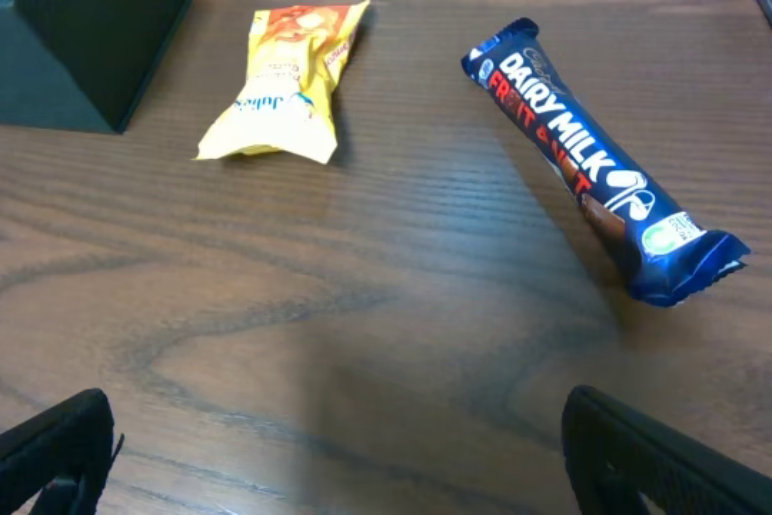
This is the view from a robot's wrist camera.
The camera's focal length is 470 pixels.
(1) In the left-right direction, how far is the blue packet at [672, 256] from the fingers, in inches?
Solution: Right 4.6 in.
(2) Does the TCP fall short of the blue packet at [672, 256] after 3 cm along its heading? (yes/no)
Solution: Yes.
